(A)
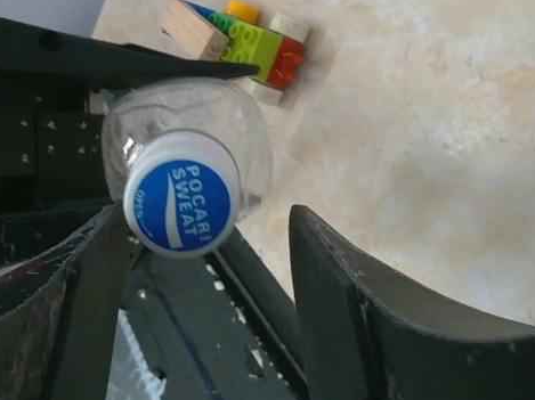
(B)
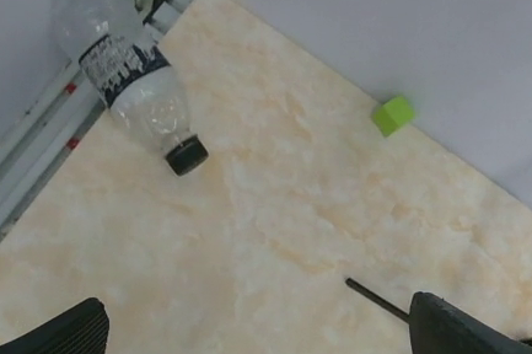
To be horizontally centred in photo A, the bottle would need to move right.
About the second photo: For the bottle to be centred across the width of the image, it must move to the right.
